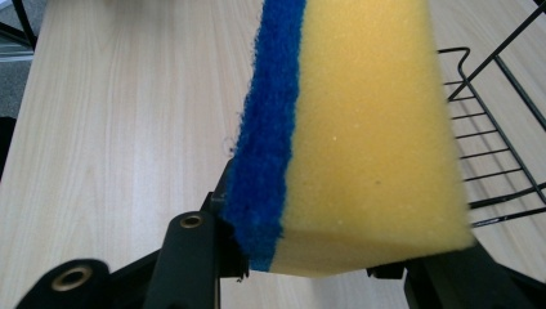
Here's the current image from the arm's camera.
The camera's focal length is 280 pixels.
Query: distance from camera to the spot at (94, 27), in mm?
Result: 318 mm.
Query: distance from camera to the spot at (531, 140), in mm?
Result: 266 mm.
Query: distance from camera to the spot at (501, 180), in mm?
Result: 247 mm.
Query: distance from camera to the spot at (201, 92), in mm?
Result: 281 mm.
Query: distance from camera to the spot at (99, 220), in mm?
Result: 221 mm.
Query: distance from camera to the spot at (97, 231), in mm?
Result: 217 mm.
